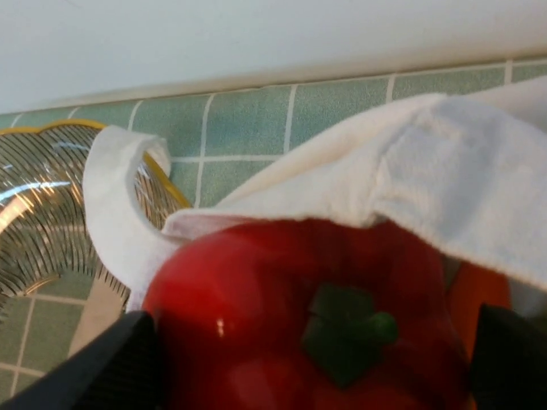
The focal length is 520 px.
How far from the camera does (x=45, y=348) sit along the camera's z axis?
280 millimetres

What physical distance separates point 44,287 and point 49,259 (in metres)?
0.016

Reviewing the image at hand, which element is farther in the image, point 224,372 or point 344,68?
point 344,68

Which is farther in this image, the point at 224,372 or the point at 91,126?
the point at 91,126

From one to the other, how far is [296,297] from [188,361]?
0.023 m

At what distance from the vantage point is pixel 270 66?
24.4 cm

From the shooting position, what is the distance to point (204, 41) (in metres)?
0.230

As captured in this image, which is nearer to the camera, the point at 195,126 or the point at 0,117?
the point at 195,126

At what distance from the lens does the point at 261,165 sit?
0.802ft

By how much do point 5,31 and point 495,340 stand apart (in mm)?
243

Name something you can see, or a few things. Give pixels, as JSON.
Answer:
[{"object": "pepper", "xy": [263, 295]}]

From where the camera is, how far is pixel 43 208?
30.6 centimetres

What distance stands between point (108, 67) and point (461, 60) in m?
0.171

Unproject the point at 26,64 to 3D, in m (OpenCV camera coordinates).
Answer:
(-0.129, -0.074, 0.275)

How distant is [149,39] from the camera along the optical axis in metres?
0.233

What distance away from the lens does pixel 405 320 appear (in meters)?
0.103

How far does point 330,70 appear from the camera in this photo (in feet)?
0.786

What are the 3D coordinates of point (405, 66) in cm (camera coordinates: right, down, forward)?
(5.8, -6.1, 22.7)
